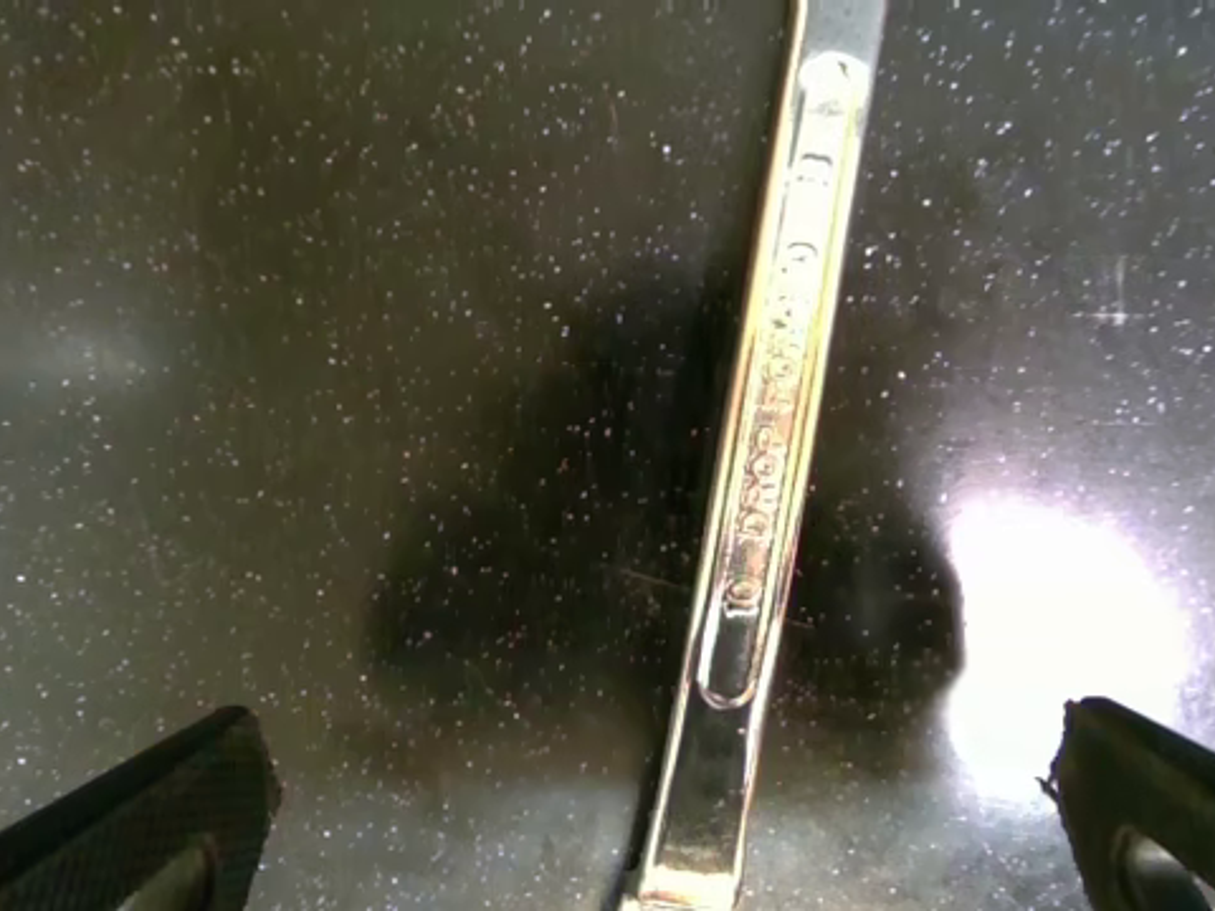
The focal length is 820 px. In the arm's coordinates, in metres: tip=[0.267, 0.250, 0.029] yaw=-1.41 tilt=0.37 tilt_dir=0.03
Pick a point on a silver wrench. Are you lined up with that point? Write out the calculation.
Silver wrench: pixel (780, 431)
Going straight down, the gripper lands at: (648, 688)
Gap right in the image: about 0.018 m
Gap up in the image: about 0.038 m
Image right, in the arm's axes = (cos(yaw), sin(yaw)) = (cos(-1.41), sin(-1.41)) = (0.160, -0.987)
Image up, in the arm's axes = (-sin(yaw), cos(yaw)) = (0.987, 0.160)
Move = gap right * image right + gap up * image up = 0.018 * (0.160, -0.987) + 0.038 * (0.987, 0.160) = (0.040, -0.012) m
Target = tip + move = (0.267, 0.250) + (0.040, -0.012) = (0.307, 0.238) m
Length of the move = sqrt(0.040^2 + (-0.012)^2) = 0.042 m
Lined up (within 0.02 m)? 0.042 >= 0.02, so no
